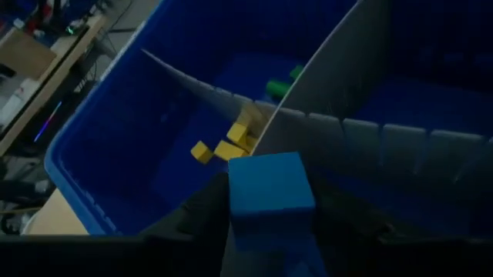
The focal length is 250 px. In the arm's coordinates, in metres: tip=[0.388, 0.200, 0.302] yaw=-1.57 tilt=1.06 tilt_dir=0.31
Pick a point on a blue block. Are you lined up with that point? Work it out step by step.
Blue block: pixel (269, 185)
Spot straight below the gripper: (271, 184)
Gap right in the image: about 0.004 m
Gap up in the image: about -0.007 m
Image right, in the arm's axes = (cos(yaw), sin(yaw)) = (cos(-1.57), sin(-1.57)) = (0.001, -1.000)
Image up, in the arm's axes = (-sin(yaw), cos(yaw)) = (1.000, 0.001)
Move = gap right * image right + gap up * image up = 0.004 * (0.001, -1.000) + (-0.007) * (1.000, 0.001) = (-0.007, -0.004) m
Goal = tip + move = (0.388, 0.200) + (-0.007, -0.004) = (0.381, 0.196) m
Length of the move = sqrt((-0.007)^2 + (-0.004)^2) = 0.008 m
Lined up (within 0.02 m)? 0.008 < 0.02, so yes
